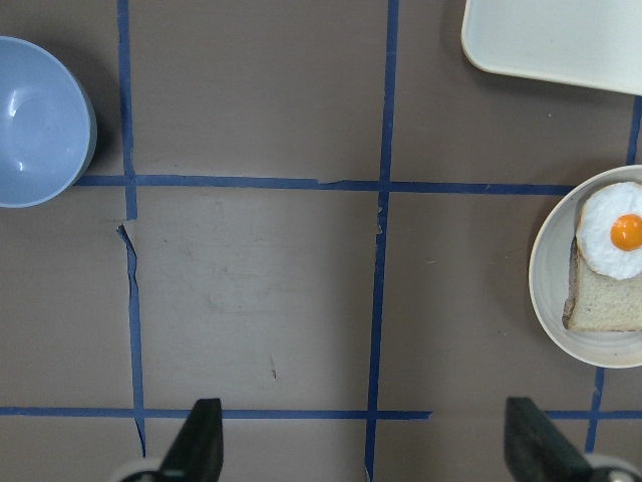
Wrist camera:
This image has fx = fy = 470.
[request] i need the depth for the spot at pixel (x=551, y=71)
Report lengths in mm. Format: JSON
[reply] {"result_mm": 432}
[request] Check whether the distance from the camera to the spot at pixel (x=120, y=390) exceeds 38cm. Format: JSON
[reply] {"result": true}
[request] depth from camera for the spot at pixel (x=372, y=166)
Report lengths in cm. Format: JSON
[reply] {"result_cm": 44.4}
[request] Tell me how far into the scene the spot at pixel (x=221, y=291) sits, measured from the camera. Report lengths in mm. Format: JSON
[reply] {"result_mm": 459}
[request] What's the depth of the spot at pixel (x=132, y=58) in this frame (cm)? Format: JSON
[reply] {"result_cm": 41.9}
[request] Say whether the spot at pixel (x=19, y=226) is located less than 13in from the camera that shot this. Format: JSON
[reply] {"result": false}
